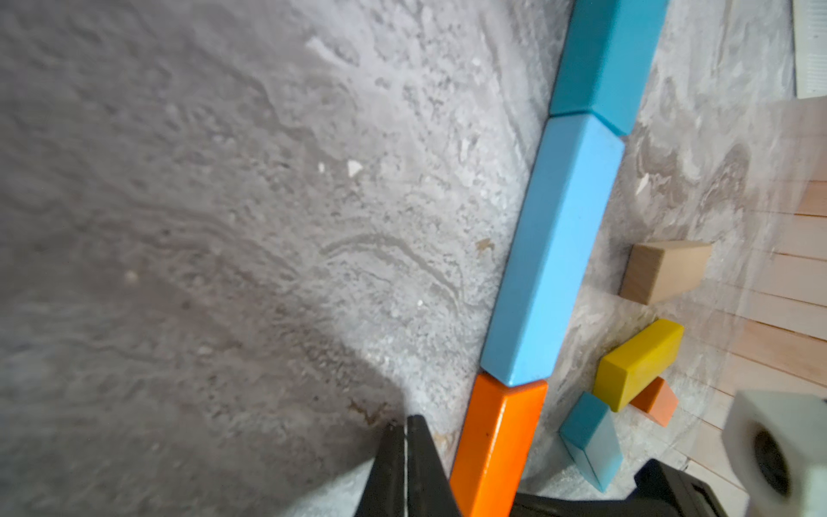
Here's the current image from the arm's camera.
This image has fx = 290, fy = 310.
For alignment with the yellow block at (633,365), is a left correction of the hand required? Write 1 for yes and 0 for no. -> 0
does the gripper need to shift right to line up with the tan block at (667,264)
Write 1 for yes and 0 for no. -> 1
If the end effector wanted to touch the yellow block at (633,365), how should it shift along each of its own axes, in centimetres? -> 13.4 centimetres right; 3.8 centimetres down; 6.4 centimetres forward
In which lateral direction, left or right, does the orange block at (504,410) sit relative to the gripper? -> right
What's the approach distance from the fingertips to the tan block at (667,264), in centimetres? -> 7.6 centimetres
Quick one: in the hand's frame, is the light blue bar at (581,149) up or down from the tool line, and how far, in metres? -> 0.078 metres up
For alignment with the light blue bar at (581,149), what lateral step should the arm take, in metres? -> 0.053 metres right
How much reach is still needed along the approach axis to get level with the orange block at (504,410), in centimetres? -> 0.6 centimetres
